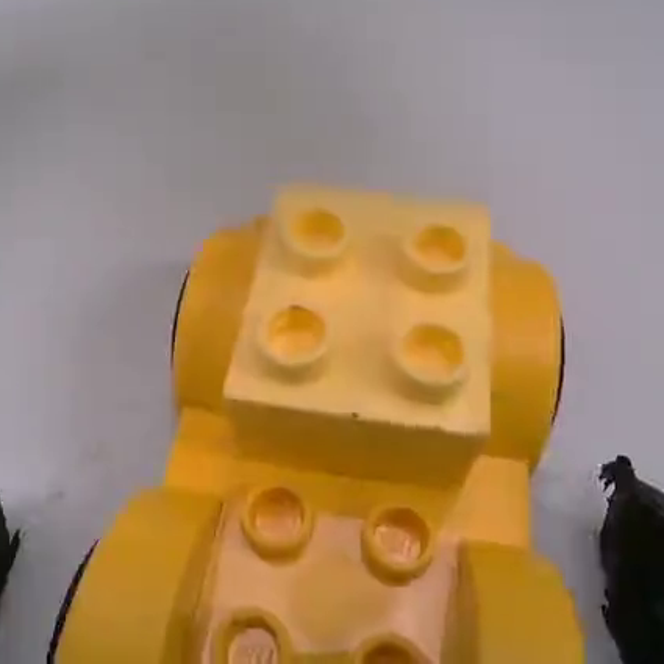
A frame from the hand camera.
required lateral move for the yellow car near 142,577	left
